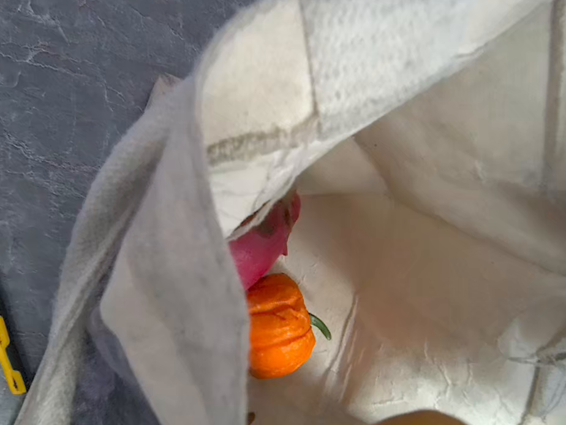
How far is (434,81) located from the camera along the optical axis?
0.340 ft

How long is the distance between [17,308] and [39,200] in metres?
0.073

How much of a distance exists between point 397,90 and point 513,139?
4.57 inches

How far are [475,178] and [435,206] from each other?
3.8cm

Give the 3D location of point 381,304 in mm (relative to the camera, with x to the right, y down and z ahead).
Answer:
(70, 65, 313)

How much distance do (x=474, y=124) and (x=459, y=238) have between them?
0.082 metres

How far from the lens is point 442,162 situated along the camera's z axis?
0.230m

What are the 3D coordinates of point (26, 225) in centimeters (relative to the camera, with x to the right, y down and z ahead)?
(-17.9, 0.8, 26.5)

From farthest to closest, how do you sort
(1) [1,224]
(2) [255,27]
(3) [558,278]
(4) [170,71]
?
(4) [170,71]
(1) [1,224]
(3) [558,278]
(2) [255,27]

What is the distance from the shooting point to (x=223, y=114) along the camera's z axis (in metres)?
0.085

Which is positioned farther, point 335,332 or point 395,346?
point 335,332

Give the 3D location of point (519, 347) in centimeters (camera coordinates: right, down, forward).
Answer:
(12.8, 7.1, 24.3)

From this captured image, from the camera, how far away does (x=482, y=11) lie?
101mm

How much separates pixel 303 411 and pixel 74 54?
0.313 metres

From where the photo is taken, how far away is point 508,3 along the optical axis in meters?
0.105

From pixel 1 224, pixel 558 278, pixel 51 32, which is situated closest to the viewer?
pixel 558 278

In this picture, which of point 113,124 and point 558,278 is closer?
point 558,278

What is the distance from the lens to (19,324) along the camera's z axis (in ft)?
0.836

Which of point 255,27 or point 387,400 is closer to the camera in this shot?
point 255,27

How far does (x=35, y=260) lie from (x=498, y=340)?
298 mm

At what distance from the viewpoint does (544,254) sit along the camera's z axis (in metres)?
0.230

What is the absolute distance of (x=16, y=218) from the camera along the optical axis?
26.2cm

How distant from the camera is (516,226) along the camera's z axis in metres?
0.231
